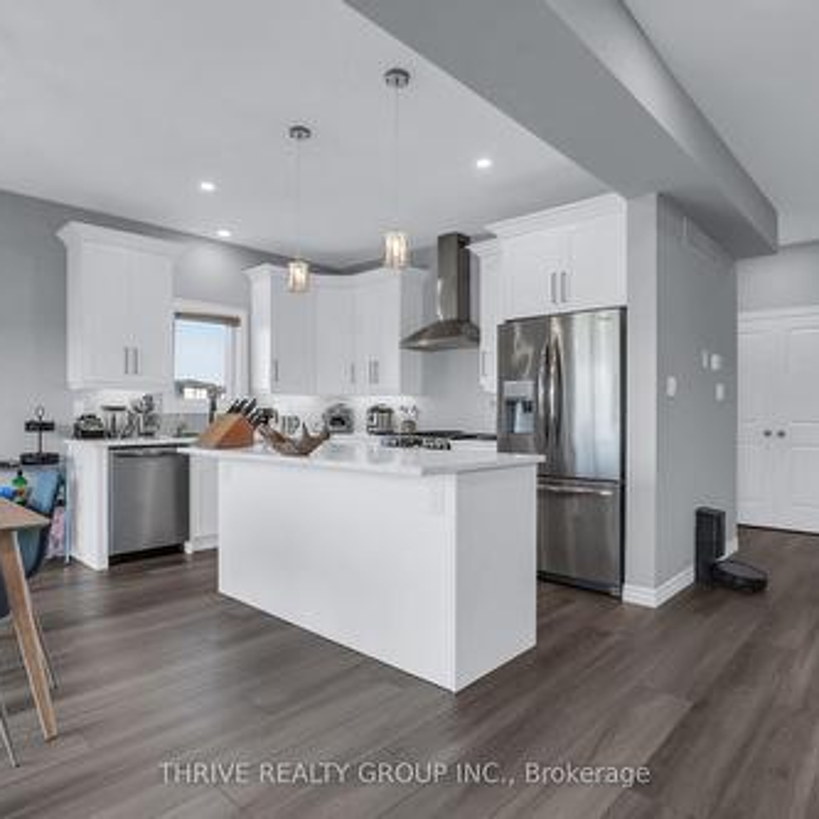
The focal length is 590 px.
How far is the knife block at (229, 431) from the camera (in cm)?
361.5
